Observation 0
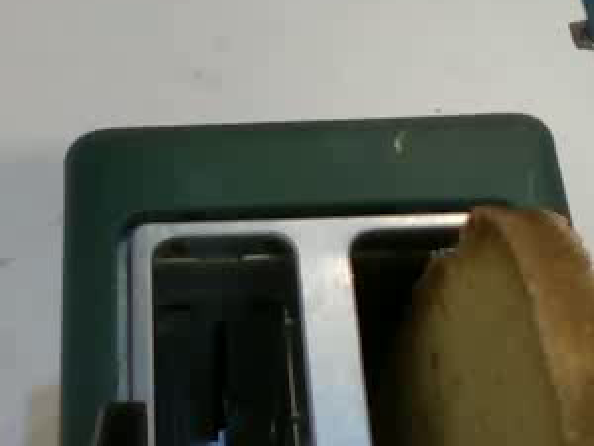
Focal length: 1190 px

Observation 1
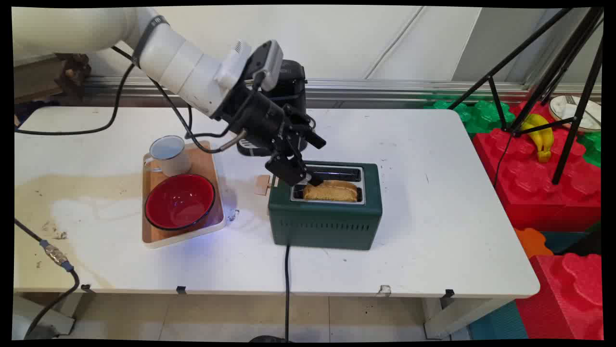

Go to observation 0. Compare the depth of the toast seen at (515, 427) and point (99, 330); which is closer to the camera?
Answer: toast seen at (515, 427)
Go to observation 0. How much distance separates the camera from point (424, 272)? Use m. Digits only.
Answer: 0.292
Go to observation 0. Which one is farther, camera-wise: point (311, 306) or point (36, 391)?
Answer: point (36, 391)
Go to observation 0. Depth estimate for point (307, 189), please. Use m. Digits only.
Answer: 0.300
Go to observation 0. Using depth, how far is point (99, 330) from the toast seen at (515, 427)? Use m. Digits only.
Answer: 0.102
